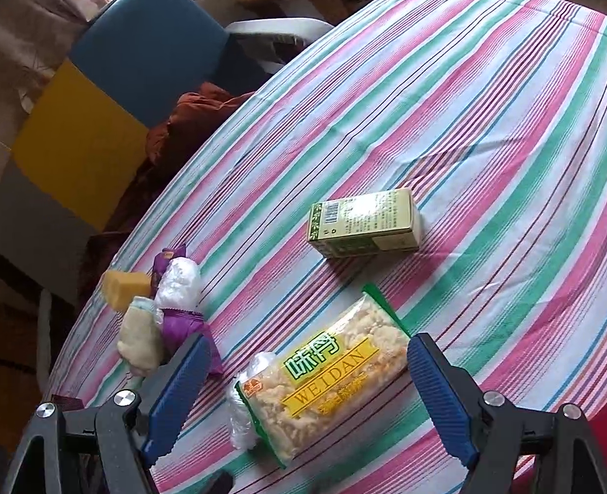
Is distance camera to the worktop at (512, 115) smaller than 40 centimetres? Write 1 for yes and 0 for no.
1

What's the camera depth reading for the snack packet at (330, 381)? Don't use digits.
Fifteen centimetres.

Depth estimate for the small box at (364, 223), please. Don't use digits.
Nineteen centimetres.

what depth is the spot at (172, 69) at
Don't use digits.
Seventy-two centimetres.

Find the distance between the worktop at (512, 115) and the small box at (364, 223). Don't use digits.
Sixteen centimetres.

